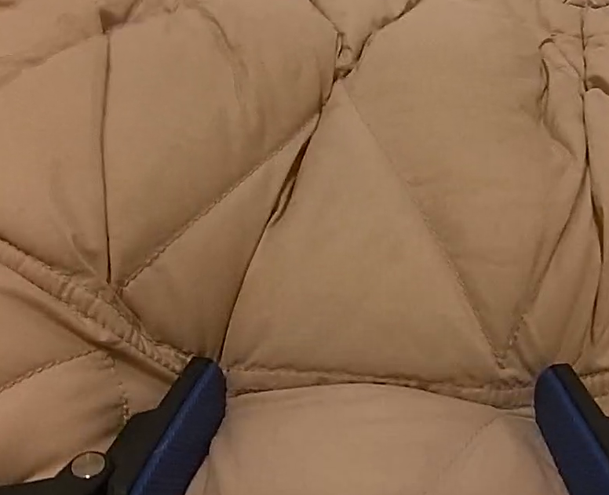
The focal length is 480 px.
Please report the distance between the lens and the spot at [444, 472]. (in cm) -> 8.0 cm
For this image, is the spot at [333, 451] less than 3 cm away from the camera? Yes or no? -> no
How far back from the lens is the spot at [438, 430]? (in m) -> 0.088 m
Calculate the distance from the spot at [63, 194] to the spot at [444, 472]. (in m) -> 0.110 m
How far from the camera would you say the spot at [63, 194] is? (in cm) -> 11.4 cm
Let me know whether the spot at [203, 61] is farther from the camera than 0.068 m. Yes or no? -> yes
